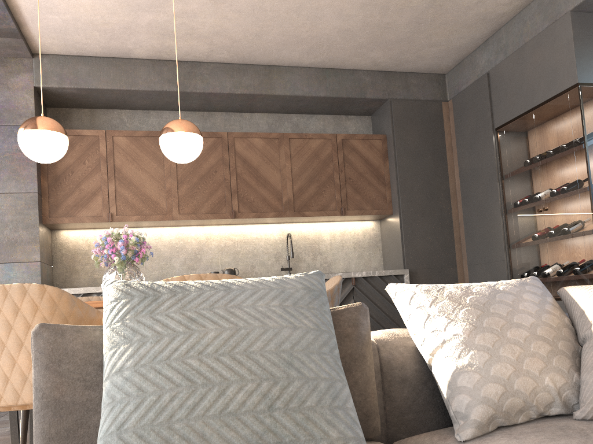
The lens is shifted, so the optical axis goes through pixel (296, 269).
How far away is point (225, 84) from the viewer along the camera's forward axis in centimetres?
492

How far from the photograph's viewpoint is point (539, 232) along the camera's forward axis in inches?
170

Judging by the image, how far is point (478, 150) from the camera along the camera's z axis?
5.03 meters

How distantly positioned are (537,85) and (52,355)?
4380 mm

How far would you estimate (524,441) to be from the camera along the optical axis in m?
1.07

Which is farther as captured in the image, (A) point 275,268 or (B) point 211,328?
(A) point 275,268

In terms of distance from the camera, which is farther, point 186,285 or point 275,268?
point 275,268

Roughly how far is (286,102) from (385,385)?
439 centimetres

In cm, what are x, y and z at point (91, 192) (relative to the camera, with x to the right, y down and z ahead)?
(-187, -70, 467)

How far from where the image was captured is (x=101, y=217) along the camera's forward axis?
4671 millimetres

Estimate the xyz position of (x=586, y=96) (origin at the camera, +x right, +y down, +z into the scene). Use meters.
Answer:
(2.18, -1.29, 3.84)

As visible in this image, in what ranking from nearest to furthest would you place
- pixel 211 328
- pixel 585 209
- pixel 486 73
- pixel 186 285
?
pixel 211 328
pixel 186 285
pixel 585 209
pixel 486 73

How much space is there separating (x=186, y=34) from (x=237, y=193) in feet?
4.78

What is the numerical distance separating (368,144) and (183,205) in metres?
2.03

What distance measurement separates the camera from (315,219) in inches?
213

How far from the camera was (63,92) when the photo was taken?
15.3 ft

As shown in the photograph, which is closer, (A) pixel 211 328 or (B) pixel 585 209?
(A) pixel 211 328

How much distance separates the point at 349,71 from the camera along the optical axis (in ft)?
17.3

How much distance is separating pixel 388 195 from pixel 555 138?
1.73 m

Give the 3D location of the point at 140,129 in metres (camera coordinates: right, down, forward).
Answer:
(-1.58, -1.41, 5.17)

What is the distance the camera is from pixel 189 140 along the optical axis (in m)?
2.73

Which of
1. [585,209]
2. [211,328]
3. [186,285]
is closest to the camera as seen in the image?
[211,328]

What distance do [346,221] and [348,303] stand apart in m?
1.09
